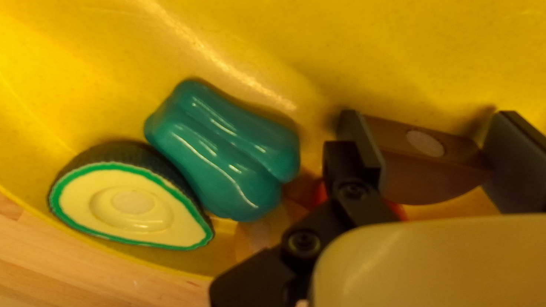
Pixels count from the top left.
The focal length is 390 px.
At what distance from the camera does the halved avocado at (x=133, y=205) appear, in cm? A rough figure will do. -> approximately 15 cm
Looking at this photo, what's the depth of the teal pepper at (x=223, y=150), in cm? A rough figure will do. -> approximately 14 cm
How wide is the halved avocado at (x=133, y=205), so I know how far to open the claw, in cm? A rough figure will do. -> approximately 5 cm
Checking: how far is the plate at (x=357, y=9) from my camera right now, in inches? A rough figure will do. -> approximately 5 in
